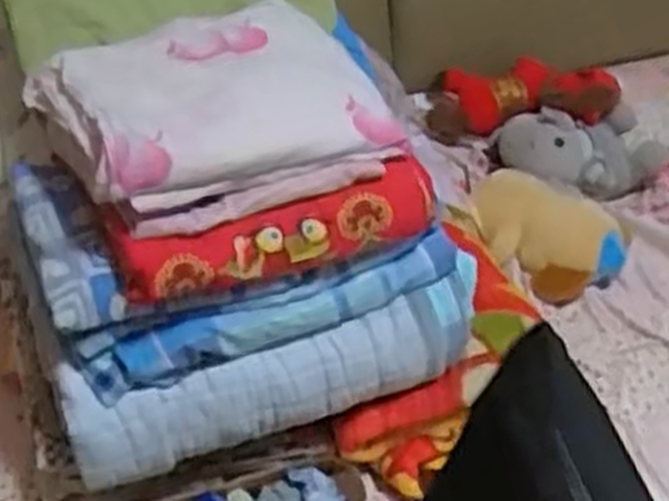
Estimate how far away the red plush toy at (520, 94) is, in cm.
183.7
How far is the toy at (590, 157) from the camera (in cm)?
173.8
